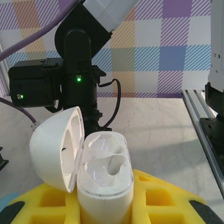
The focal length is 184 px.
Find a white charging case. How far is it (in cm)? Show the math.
Pixel: (105, 187)
Edges: (46, 119), (130, 208)
Size in the image = √((130 − 46)² + (208 − 119)²) = 122 px
Real size ≈ 4.4 cm
Depth = focal length × real size / size in the image = 184 × 4.4 / 122 = 6.6 cm
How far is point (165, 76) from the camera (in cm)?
68.2
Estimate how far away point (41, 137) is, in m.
0.06
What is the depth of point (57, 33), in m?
0.23
